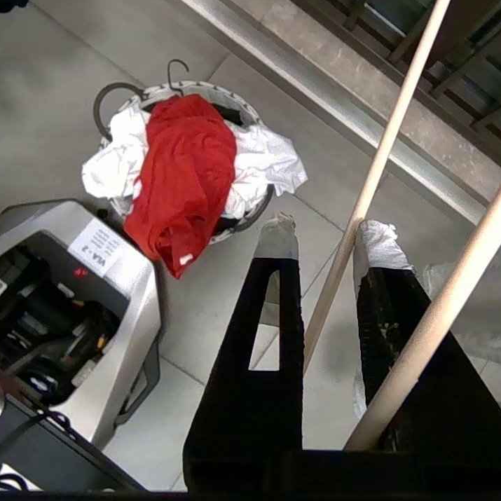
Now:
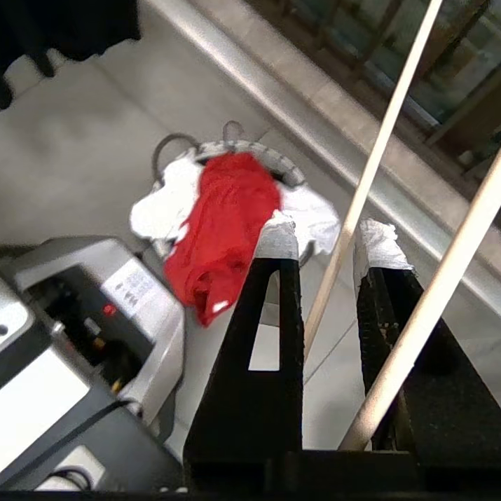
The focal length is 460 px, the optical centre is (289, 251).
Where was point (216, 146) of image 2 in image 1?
[161, 91]
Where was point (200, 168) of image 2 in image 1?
[146, 117]
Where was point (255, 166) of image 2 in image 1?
[204, 109]
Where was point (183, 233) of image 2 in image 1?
[137, 190]
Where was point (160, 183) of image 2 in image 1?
[107, 139]
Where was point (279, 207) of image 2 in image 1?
[235, 152]
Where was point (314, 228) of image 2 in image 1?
[270, 171]
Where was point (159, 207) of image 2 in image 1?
[109, 165]
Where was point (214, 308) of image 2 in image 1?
[180, 261]
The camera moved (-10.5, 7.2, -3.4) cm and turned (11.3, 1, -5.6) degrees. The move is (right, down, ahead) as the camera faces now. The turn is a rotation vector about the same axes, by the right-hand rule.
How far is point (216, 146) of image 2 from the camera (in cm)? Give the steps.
In image 1: (161, 91)
Lens distortion: small
Without the rotation = (161, 91) rotated by (-11.3, -1, 5.6) degrees = (170, 175)
Disparity in x = 170 - 216 = -46 px
Pixels from centre = 170 - 289 = -119 px
Depth = (focal length · move right - pixels from centre · move ahead) / disparity = (460 · (-10.5) - (-119) · (-3.4)) / (-46) = (-4830 - 404.6) / (-46) = -5234.6 / (-46) = 113.8 cm
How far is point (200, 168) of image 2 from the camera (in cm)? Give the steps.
In image 1: (146, 117)
Lens distortion: small
Without the rotation = (146, 117) rotated by (-11.3, -1, 5.6) degrees = (152, 198)
Disparity in x = 152 - 200 = -48 px
Pixels from centre = 152 - 289 = -137 px
Depth = (focal length · move right - pixels from centre · move ahead) / disparity = (460 · (-10.5) - (-137) · (-3.4)) / (-48) = (-4830 - 465.8) / (-48) = -5295.8 / (-48) = 110.3 cm
